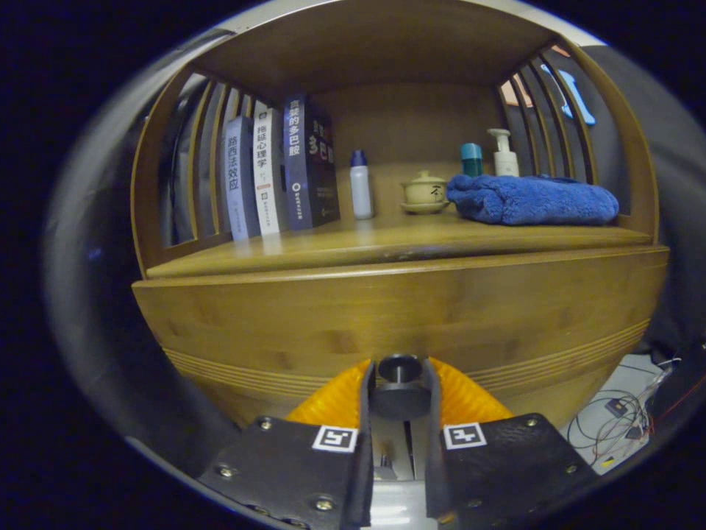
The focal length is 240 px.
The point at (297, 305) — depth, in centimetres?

Around 15.5 centimetres.

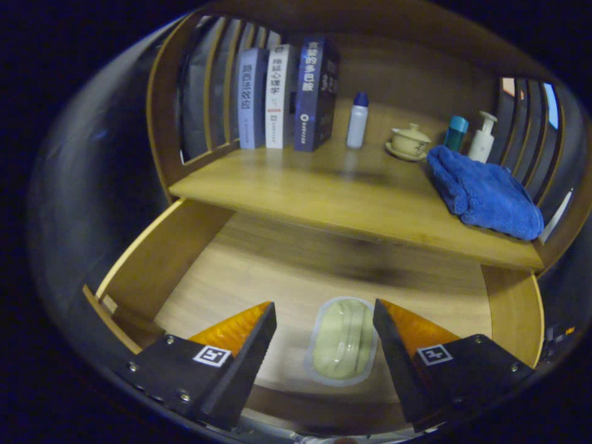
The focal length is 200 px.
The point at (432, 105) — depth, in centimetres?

Around 30.7 centimetres.

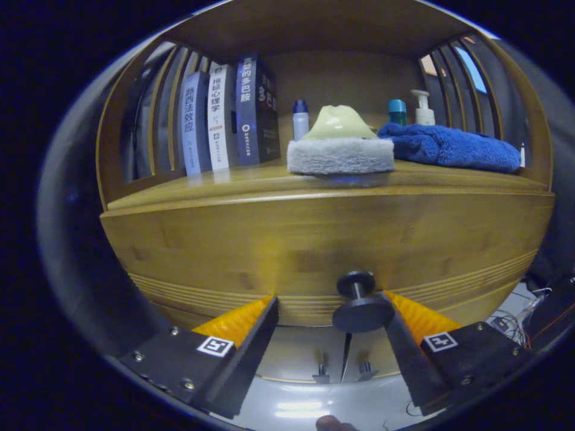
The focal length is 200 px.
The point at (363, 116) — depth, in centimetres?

Around 39.2 centimetres.

